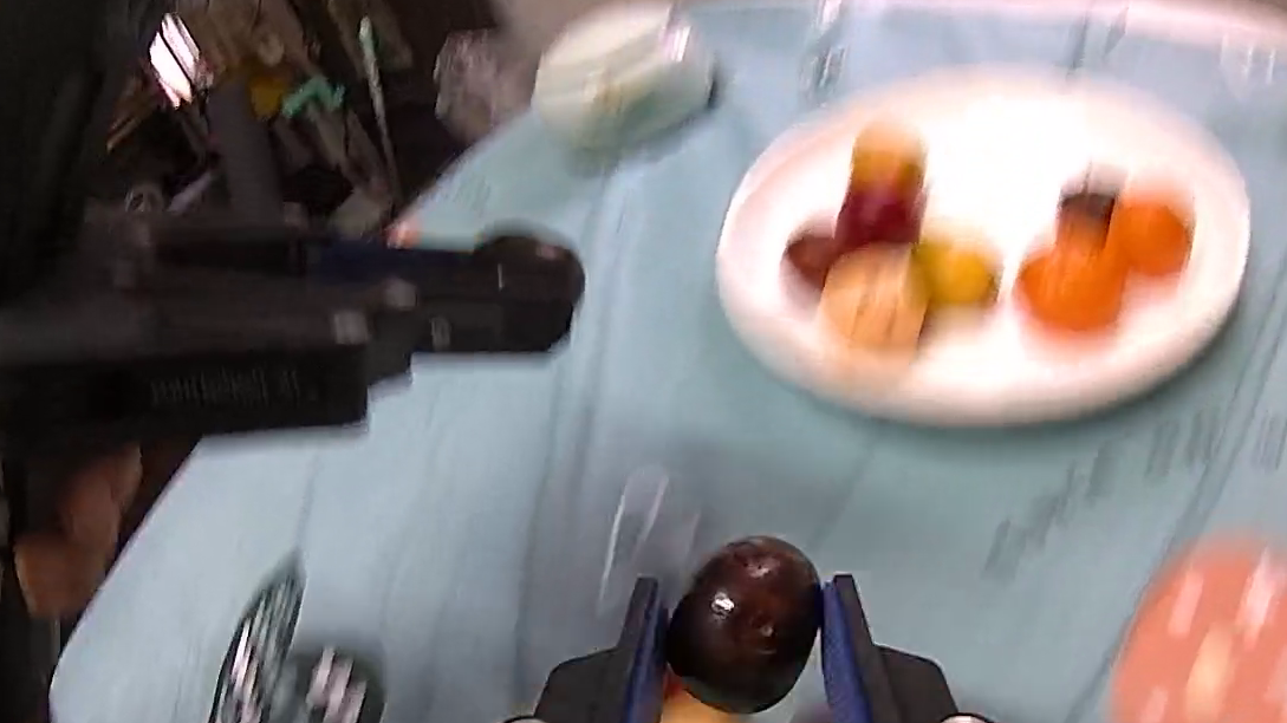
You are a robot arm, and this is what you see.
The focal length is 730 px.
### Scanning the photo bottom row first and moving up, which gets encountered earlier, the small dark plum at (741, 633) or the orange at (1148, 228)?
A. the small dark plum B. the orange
A

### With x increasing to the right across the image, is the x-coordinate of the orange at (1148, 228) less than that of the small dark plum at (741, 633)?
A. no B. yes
A

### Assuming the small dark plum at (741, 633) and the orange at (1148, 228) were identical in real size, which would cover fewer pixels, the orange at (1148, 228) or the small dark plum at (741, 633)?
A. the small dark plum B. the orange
B

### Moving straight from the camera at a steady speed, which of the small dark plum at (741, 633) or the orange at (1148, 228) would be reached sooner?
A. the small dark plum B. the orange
A

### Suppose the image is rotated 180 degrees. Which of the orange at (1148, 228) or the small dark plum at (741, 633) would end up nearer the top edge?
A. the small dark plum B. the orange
A

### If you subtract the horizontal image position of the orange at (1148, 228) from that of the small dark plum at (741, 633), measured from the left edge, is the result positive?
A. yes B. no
B

